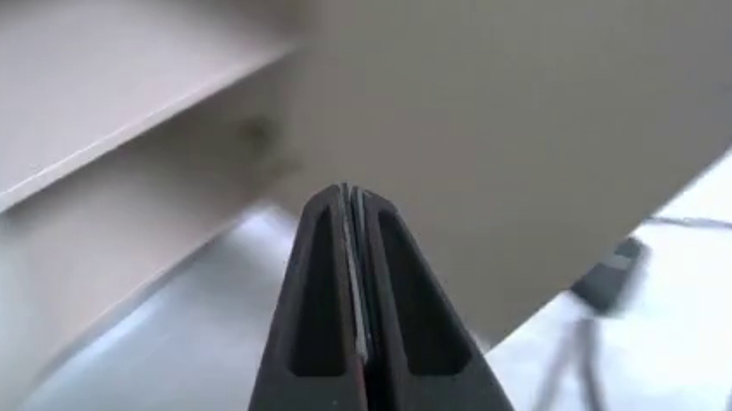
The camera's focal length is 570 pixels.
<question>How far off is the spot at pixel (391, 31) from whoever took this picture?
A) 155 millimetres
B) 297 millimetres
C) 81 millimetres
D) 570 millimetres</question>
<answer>D</answer>
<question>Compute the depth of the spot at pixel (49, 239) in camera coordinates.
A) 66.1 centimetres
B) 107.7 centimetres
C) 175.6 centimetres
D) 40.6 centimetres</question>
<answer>A</answer>
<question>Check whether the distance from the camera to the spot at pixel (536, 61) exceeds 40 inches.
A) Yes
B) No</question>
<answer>B</answer>
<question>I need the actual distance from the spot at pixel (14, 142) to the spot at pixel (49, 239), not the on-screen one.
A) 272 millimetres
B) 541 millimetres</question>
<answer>A</answer>
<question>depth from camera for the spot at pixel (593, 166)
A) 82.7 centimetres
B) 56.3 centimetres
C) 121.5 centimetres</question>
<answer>B</answer>
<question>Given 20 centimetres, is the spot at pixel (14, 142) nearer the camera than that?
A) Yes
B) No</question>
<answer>B</answer>
